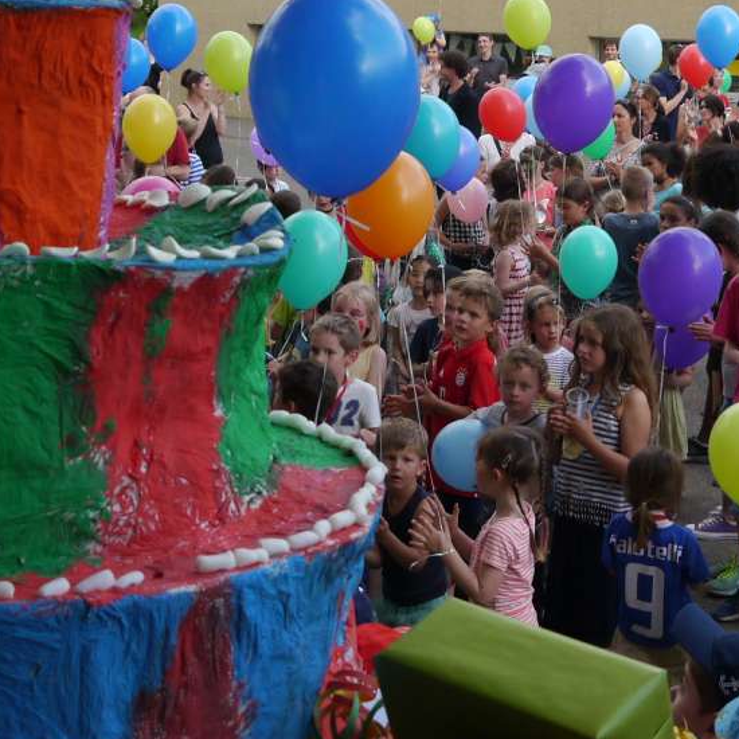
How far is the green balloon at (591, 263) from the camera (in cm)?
757.4
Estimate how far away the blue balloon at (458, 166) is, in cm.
865.6
